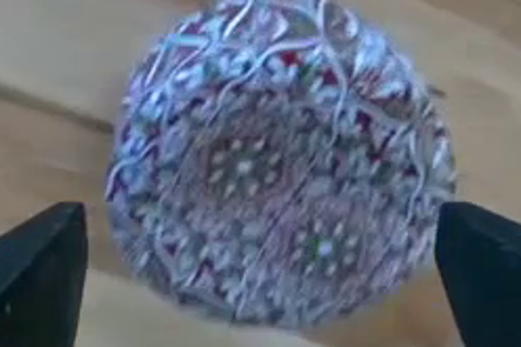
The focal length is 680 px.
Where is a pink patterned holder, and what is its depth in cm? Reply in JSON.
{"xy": [278, 190], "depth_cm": 11.1}
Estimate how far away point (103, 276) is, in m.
0.175
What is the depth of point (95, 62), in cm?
14.5
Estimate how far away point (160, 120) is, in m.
0.107
